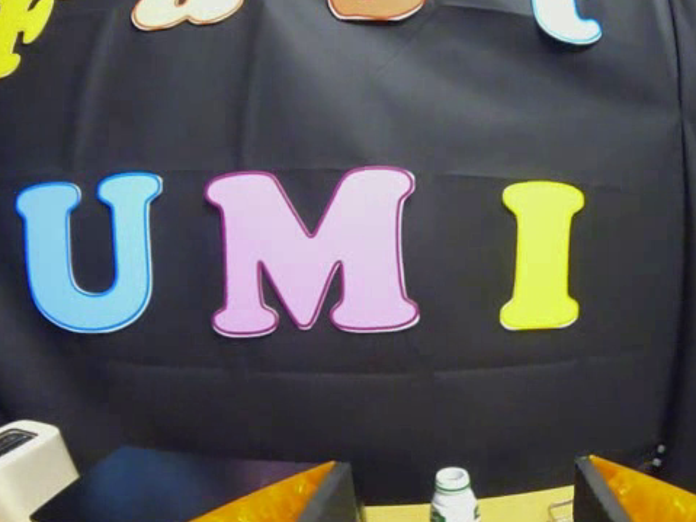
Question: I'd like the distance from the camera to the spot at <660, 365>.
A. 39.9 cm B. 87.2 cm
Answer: B.

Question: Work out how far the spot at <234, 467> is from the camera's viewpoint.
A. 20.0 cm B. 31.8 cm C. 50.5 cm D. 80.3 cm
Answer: C.

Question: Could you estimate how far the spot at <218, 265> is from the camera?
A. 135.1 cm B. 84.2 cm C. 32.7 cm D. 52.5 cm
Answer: B.

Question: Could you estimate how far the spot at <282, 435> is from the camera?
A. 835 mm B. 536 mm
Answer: A.

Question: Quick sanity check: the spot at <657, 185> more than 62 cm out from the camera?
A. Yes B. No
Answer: A.

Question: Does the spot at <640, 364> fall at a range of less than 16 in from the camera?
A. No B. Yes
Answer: A.

